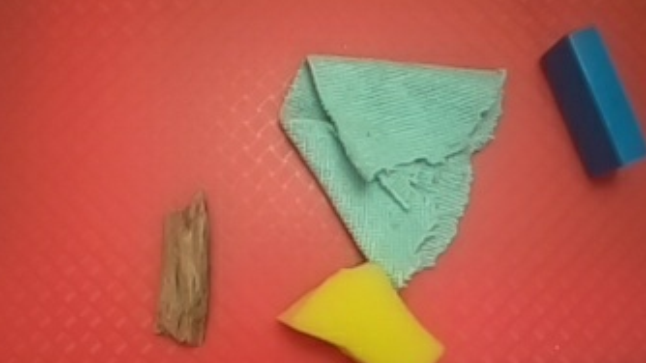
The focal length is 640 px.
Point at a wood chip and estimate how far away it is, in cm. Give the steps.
Location: (186, 273)
Endpoints: (180, 343), (192, 197)
Span in pixels = √((192 - 180)² + (343 - 197)²) = 146 px
Actual span ≈ 6.3 cm
Distance from the camera = focal length × actual span / span in pixels = 640 × 6.3 / 146 = 27.6 cm
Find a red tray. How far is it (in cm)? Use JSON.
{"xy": [76, 24], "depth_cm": 28.7}
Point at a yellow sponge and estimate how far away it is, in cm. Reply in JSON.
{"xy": [366, 327], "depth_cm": 25.3}
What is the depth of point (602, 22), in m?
0.29
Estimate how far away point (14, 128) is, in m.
0.28
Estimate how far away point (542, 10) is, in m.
0.29
